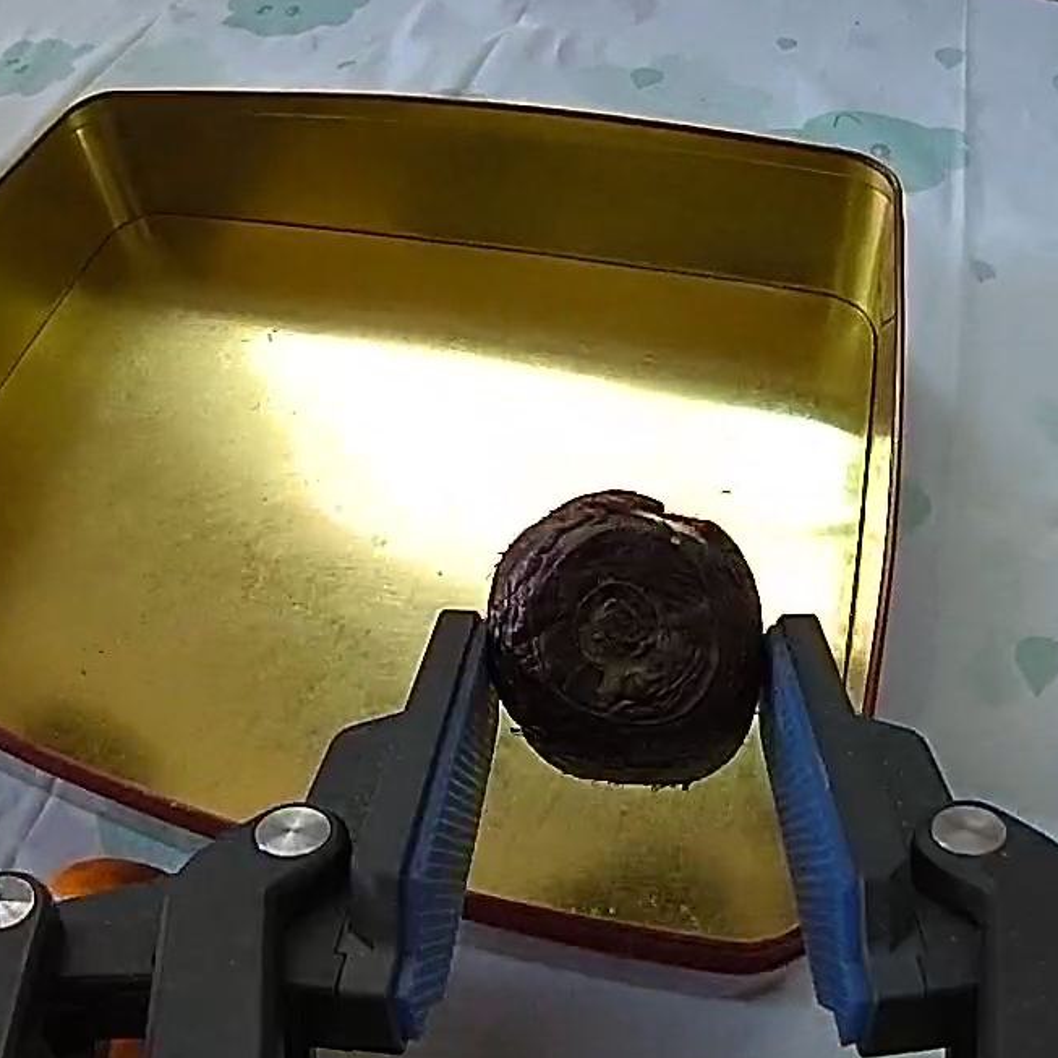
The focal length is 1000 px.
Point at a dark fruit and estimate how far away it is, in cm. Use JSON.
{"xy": [626, 621], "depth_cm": 11.2}
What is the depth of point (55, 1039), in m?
0.056
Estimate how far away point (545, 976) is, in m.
0.156
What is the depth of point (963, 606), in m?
0.204
